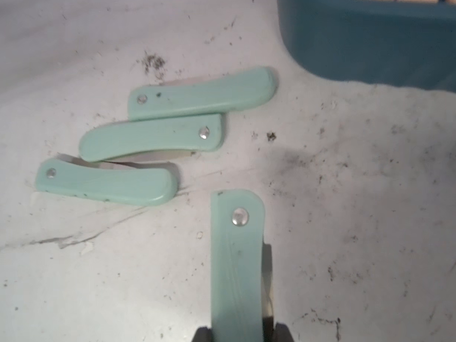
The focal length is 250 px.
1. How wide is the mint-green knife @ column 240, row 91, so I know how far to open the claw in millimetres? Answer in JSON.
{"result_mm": 20}
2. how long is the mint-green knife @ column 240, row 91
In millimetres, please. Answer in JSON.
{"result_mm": 98}
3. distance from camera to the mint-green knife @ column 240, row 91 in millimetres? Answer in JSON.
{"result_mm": 158}
